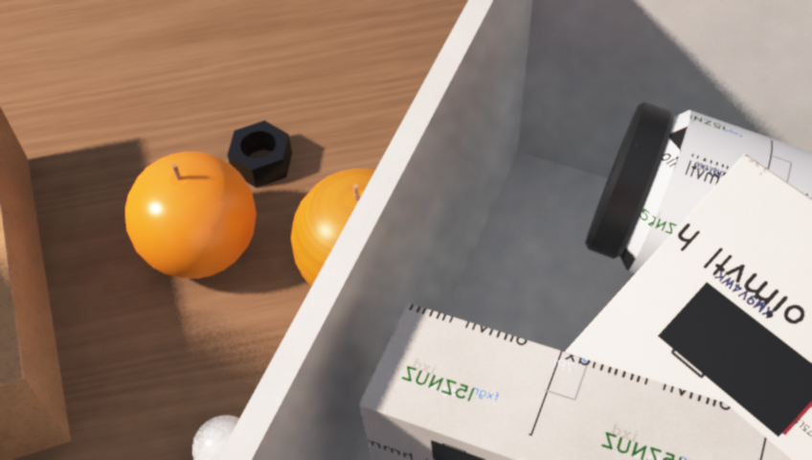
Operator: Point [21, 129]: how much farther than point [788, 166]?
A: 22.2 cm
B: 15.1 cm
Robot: A: 22.2 cm
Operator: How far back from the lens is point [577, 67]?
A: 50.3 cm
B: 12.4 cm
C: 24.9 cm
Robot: A: 50.3 cm
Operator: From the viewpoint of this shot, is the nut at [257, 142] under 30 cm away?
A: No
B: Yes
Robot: A: No
